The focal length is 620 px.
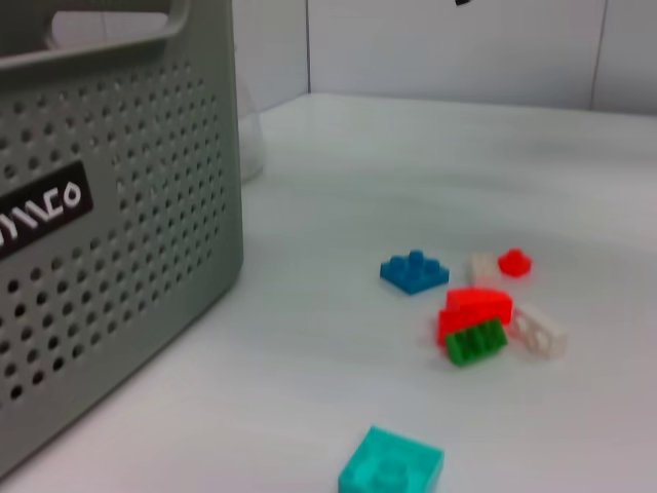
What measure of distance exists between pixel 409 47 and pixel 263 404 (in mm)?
674

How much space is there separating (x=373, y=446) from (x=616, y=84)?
0.697 m

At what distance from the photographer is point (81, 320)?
0.876 feet

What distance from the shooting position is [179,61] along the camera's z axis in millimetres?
298

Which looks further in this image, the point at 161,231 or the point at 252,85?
the point at 252,85

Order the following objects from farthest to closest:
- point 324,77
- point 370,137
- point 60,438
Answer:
point 324,77 → point 370,137 → point 60,438

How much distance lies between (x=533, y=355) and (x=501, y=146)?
389 mm

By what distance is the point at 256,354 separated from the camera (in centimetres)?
33.1

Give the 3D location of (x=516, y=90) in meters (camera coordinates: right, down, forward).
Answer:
(0.256, -0.211, 0.829)

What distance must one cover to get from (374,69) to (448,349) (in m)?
0.641

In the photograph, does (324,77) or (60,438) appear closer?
(60,438)

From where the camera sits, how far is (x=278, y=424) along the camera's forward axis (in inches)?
11.11

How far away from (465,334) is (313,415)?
90 millimetres

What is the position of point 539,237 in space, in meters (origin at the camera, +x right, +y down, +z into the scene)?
(0.159, -0.010, 0.459)

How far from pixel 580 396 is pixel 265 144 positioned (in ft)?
1.572

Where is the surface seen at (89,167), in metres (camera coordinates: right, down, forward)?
(-0.095, -0.034, 0.257)

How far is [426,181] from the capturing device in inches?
22.56

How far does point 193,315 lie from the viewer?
34.8 cm

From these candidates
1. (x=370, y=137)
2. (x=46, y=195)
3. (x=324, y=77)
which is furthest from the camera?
(x=324, y=77)

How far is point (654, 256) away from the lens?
0.426m

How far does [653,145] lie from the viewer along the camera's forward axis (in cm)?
65.6

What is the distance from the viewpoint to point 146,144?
287 millimetres

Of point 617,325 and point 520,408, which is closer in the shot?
point 520,408
